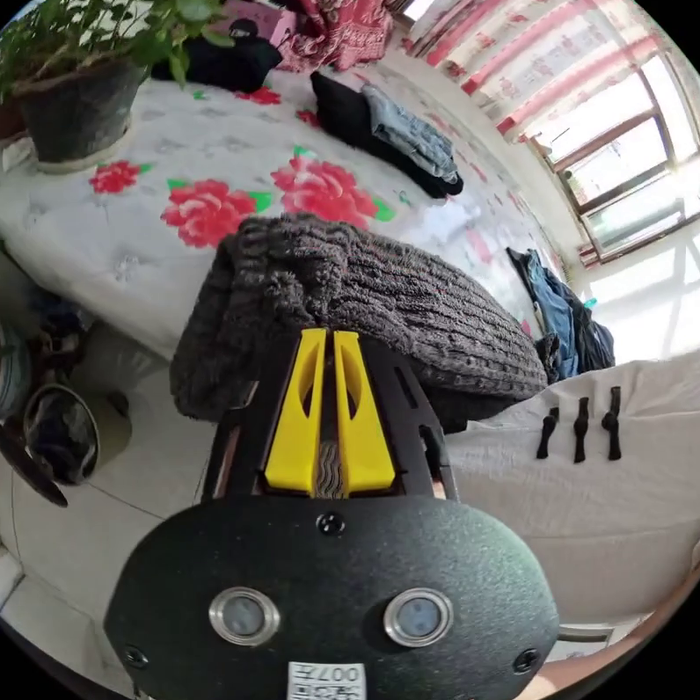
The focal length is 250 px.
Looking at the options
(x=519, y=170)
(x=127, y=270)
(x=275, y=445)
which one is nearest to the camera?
(x=275, y=445)

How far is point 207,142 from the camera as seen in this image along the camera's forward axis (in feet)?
0.84

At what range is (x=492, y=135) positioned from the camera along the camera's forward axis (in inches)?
45.80

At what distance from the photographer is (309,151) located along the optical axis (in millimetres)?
365

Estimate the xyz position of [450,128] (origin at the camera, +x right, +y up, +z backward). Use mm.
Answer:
(629, 1293, -1030)

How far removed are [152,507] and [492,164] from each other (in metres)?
2.70

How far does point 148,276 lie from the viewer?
0.19m

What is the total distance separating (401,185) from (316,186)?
0.26 m

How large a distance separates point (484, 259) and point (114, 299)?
2.643 feet

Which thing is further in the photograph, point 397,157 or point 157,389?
point 157,389

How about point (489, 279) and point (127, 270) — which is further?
point (489, 279)

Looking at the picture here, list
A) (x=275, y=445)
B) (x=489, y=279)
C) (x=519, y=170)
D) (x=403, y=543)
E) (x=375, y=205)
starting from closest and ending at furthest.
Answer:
(x=403, y=543)
(x=275, y=445)
(x=375, y=205)
(x=489, y=279)
(x=519, y=170)

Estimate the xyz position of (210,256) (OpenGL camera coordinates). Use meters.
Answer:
(-0.155, 0.103, -0.235)

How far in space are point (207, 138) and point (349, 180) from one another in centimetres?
26.8

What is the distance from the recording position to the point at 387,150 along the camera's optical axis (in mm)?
457

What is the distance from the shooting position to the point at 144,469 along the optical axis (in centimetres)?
65.6

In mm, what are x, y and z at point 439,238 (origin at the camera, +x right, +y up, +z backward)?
(208, 251, -512)

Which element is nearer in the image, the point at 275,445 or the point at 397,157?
the point at 275,445

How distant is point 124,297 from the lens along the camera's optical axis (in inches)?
7.18

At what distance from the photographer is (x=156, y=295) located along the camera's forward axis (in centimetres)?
19.9

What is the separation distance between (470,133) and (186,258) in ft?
6.58

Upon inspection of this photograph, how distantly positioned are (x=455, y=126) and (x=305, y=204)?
1626 mm

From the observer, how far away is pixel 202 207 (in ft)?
0.79
